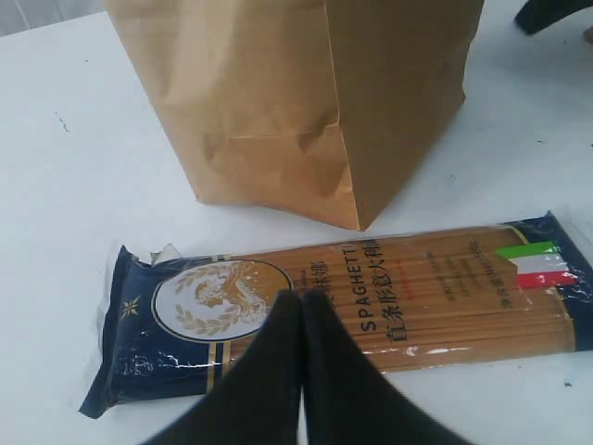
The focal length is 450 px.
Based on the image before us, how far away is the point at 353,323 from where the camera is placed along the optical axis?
22.0 cm

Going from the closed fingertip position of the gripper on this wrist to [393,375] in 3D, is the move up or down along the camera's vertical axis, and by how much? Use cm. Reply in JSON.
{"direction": "down", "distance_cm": 4.8}

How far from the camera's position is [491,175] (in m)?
0.317

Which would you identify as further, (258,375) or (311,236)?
(311,236)

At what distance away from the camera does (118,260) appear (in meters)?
0.247

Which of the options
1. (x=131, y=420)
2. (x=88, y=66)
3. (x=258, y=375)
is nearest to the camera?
(x=258, y=375)

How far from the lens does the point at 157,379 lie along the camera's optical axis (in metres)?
0.201

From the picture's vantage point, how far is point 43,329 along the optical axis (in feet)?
0.789

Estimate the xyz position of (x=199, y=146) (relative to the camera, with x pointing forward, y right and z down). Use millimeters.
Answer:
(257, -54, -32)

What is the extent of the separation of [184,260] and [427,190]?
0.542ft

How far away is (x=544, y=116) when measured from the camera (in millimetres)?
371

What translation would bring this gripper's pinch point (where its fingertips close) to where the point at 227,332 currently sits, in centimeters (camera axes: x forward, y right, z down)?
(9.4, -3.3, 2.9)

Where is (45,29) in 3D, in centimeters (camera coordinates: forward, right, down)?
(57.5, -31.1, -21.6)

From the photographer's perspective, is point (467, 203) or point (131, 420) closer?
point (131, 420)

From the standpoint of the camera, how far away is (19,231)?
300 mm

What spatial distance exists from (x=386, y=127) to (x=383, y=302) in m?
0.091

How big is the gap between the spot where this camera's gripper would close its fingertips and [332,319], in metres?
0.024

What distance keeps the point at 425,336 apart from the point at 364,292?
0.117ft

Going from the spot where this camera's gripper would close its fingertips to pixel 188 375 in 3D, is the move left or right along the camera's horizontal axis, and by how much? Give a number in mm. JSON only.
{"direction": "left", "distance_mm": 48}

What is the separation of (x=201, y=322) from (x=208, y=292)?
18 mm

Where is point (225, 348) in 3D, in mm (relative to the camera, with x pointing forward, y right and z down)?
(208, -31, 66)

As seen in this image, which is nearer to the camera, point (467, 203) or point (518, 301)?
point (518, 301)

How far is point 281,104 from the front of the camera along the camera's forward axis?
20.5 centimetres

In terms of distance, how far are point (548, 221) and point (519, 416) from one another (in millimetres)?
126

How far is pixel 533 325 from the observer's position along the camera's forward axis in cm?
21.7

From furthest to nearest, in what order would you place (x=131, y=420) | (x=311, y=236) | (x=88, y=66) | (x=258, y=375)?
(x=88, y=66) → (x=311, y=236) → (x=131, y=420) → (x=258, y=375)

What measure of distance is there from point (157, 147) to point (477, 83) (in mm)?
288
